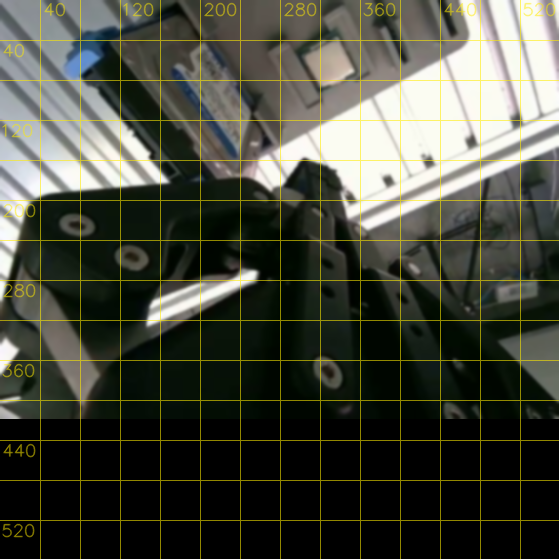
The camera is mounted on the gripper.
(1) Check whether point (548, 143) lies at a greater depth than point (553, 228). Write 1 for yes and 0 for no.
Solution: 0
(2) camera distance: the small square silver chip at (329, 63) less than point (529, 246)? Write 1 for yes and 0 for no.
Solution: 1
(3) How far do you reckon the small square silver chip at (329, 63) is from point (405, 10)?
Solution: around 2.6 inches
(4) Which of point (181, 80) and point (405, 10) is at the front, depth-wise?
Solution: point (181, 80)
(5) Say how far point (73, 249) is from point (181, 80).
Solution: around 6.0 inches
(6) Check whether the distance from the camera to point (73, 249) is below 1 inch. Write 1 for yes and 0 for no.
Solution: 0
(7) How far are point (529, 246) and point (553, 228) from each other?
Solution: around 4.9 inches
